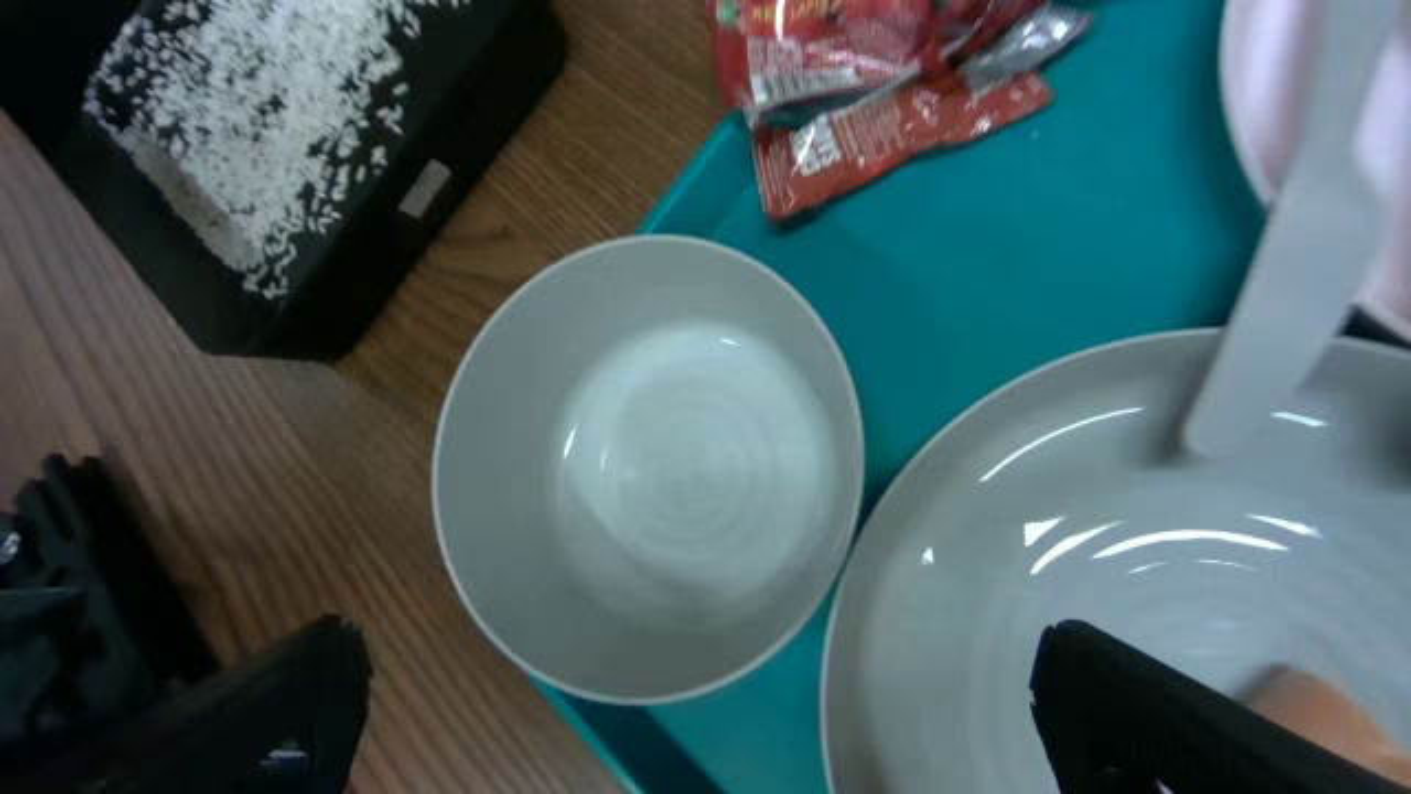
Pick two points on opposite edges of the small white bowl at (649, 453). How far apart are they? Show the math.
Physical size ≈ 12.2 cm
Edges: (648, 237), (648, 702)
Size in pixels = 702 - 237 = 465 px
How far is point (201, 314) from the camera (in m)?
0.28
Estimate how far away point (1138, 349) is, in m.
0.18
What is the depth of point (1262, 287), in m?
0.16
